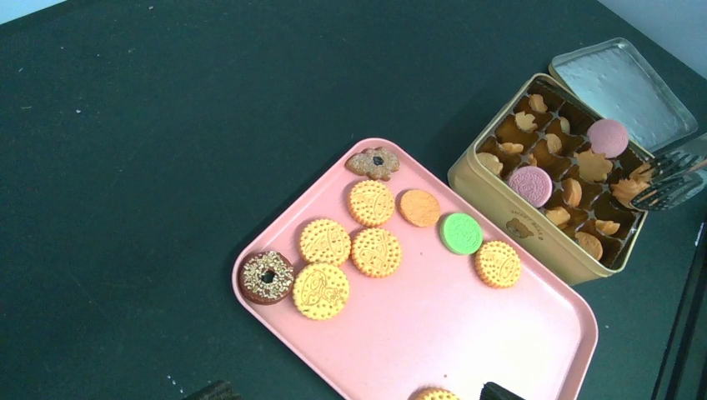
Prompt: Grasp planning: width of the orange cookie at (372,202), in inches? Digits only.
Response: 1.8

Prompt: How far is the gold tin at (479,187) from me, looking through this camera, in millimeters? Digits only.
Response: 365

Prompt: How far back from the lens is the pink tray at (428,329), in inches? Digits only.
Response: 12.7

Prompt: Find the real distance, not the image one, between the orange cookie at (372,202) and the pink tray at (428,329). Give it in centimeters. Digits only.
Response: 12.7

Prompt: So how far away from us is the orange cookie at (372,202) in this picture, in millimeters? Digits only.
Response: 351

